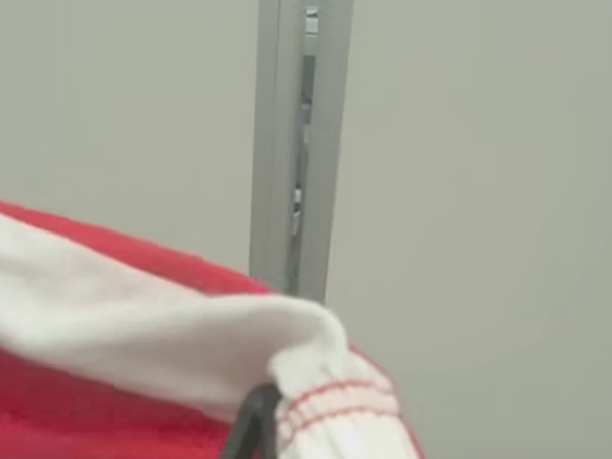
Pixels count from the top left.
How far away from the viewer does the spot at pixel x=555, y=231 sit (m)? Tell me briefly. Looking through the camera, the spot at pixel x=555, y=231 is about 0.43 m away.
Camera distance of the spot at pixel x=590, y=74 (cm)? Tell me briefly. From where the picture was taken, the spot at pixel x=590, y=74 is about 40 cm away.
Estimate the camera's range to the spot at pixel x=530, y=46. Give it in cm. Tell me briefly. The spot at pixel x=530, y=46 lies at roughly 41 cm from the camera.
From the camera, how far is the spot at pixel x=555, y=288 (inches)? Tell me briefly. The estimated depth of the spot at pixel x=555, y=288 from the camera is 17 in.
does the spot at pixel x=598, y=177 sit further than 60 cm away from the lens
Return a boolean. False
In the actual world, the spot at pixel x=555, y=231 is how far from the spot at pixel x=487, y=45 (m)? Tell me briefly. Between the spot at pixel x=555, y=231 and the spot at pixel x=487, y=45, the distance is 0.12 m.
